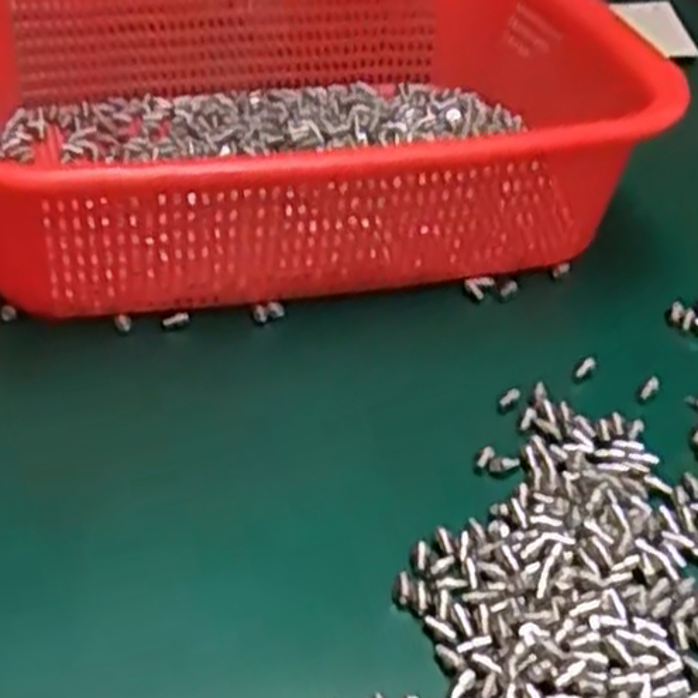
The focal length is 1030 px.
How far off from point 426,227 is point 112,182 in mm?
120

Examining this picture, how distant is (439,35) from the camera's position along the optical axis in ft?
1.76

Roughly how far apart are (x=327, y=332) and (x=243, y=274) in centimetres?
3.9

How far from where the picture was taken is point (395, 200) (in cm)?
37.6

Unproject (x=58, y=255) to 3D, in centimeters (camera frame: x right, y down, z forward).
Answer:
(-10.0, -3.2, 35.3)

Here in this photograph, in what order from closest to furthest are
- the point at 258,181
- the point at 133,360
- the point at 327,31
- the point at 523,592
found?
the point at 523,592 → the point at 258,181 → the point at 133,360 → the point at 327,31

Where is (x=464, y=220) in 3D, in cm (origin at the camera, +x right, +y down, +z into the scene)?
(4.2, -4.7, 39.4)

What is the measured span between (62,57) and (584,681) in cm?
36.8

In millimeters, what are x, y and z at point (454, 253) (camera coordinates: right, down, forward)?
(40, -36, 405)

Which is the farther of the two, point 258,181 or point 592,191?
point 592,191

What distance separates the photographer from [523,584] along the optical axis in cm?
29.4

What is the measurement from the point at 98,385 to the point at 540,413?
158mm

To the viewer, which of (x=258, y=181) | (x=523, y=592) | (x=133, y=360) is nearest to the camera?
(x=523, y=592)

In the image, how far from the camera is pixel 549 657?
0.27 metres

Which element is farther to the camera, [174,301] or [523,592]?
[174,301]

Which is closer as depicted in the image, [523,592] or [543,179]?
[523,592]

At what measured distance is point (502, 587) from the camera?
0.963ft

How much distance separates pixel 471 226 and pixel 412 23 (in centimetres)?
17.7

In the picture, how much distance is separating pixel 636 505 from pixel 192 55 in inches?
12.38

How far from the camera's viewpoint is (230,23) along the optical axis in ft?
1.65

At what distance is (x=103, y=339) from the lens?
0.38m

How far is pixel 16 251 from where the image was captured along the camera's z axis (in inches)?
13.80

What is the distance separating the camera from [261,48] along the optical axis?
517mm
